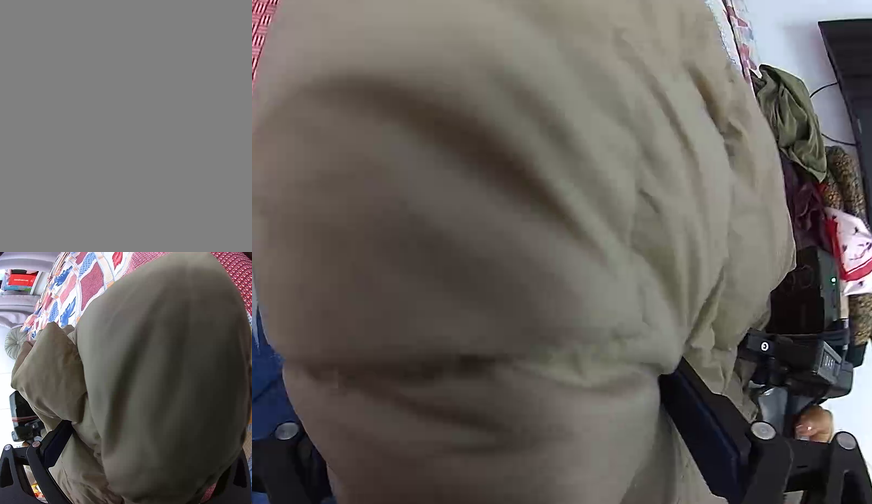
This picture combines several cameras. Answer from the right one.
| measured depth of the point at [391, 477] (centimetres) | 5 |
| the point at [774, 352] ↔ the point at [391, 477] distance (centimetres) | 18 |
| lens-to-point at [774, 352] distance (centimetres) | 15 |
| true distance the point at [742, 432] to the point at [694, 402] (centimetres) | 2 |
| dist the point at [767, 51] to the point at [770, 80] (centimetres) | 38 |
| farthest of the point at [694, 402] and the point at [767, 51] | point at [767, 51] |
